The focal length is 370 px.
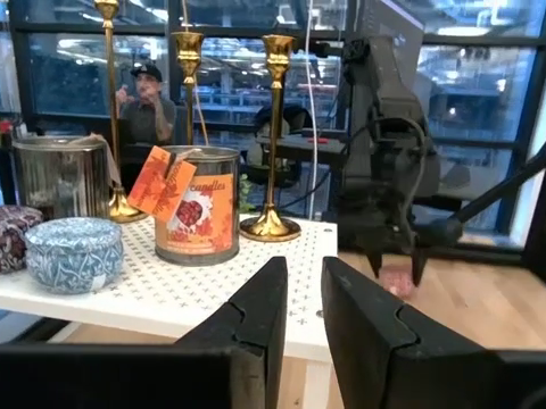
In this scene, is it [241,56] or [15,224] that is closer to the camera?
[15,224]

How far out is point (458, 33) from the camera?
131.38 inches

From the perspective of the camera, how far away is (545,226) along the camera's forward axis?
70.9cm

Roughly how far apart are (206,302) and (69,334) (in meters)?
0.30

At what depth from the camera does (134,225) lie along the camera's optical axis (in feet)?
1.30

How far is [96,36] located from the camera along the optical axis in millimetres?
3270

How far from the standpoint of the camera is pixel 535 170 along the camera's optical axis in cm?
68.2

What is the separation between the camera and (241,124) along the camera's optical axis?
352.2cm

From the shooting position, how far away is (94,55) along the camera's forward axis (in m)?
3.29

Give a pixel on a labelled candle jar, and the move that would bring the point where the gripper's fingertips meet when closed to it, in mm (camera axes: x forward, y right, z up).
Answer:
[198, 205], offset (187, -69, 20)

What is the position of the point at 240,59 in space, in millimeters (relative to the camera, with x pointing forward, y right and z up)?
(3417, -304, 1344)

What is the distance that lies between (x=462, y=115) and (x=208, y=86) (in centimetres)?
239.4

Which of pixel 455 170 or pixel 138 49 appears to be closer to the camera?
pixel 455 170

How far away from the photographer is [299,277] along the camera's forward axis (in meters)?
0.30

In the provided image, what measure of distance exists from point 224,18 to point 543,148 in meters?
3.43

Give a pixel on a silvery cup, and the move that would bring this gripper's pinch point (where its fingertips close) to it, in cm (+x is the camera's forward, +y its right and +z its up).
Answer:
(61,175), offset (20.0, -18.9, 4.5)

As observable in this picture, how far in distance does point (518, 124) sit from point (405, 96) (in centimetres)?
356.4

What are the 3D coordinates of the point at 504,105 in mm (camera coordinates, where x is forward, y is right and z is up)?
(3395, 2126, 915)

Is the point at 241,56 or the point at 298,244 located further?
the point at 241,56
